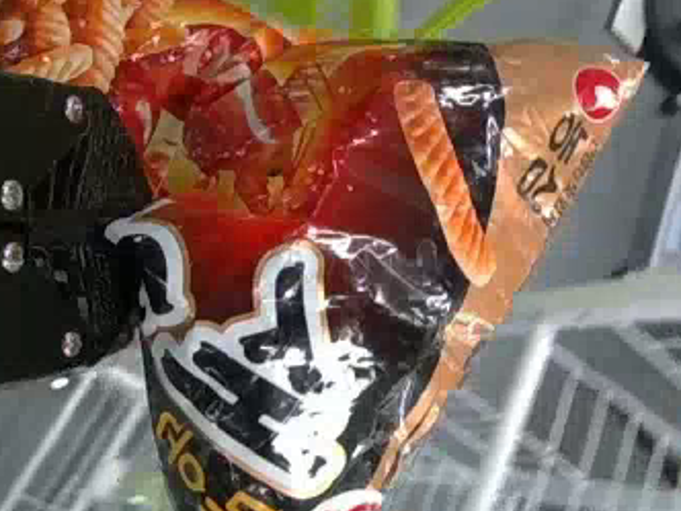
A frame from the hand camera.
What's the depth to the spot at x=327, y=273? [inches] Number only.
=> 6.4
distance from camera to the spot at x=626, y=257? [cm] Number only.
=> 180.4
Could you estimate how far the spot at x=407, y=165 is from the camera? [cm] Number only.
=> 16.7
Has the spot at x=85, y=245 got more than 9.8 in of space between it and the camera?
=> no
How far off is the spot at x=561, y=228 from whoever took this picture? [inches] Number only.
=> 67.6
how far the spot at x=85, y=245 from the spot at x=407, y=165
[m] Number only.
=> 0.066
